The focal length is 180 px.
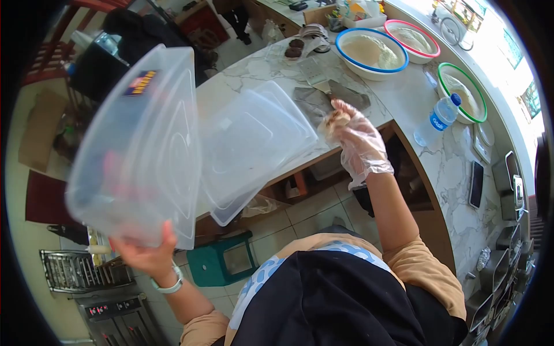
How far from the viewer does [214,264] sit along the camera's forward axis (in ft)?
2.942

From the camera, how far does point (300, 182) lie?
1041mm

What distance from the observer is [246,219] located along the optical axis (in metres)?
1.383

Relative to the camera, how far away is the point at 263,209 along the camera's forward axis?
965 mm

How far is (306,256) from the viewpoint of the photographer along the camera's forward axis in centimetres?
24.8

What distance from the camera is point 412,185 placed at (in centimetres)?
64.3

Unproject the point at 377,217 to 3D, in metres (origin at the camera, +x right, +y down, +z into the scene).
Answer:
(0.198, 0.081, 0.302)

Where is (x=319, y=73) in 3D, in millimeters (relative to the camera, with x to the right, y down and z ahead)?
(154, -372, 553)

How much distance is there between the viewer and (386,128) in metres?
0.512

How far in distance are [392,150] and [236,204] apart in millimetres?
666

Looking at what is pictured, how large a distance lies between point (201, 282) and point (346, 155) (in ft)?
3.667

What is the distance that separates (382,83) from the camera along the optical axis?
1.607 feet

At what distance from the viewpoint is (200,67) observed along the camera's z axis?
4.611ft

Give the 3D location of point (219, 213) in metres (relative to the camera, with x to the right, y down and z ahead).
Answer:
(-0.163, 0.105, 0.477)

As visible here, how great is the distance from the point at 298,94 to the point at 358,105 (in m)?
0.210
